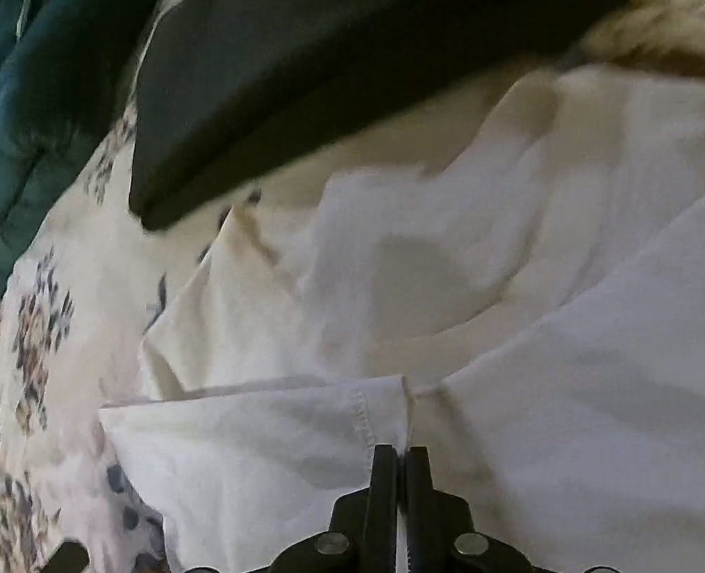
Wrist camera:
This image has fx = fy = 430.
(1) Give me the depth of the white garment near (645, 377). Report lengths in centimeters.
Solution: Around 11.0cm.
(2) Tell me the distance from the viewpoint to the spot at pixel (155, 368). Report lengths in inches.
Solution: Around 8.3in.
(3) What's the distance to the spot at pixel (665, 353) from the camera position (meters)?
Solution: Around 0.108m.
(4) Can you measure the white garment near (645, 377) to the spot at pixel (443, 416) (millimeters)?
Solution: Around 69mm.
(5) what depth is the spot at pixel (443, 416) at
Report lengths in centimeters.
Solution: Around 13.8cm.
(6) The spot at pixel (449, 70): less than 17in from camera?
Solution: Yes.
